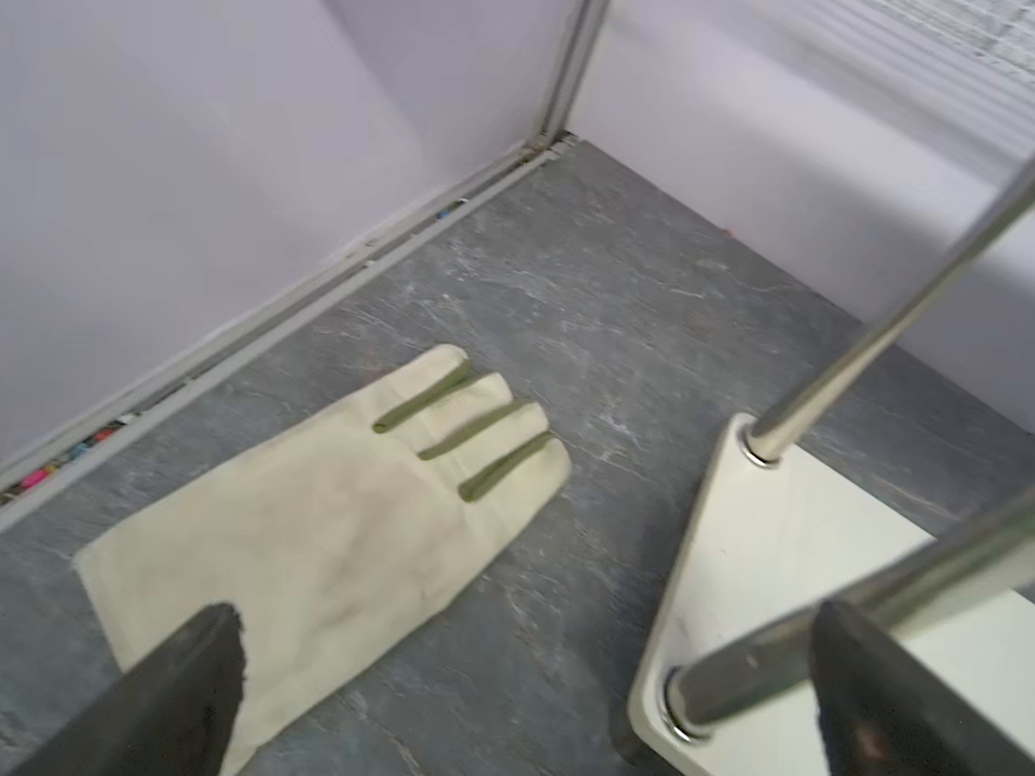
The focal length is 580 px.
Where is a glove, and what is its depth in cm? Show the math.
Position in the image: (347, 524)
Edge pixels: (258, 446), (407, 634)
Apparent span = √((407 − 258)² + (634 − 446)²) = 240 px
Real span ≈ 13.0 cm
Distance from the camera = focal length × real span / apparent span = 580 × 13.0 / 240 = 31.4 cm
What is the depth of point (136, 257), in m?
0.34
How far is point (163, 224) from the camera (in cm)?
34.7
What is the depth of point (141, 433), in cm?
33.5
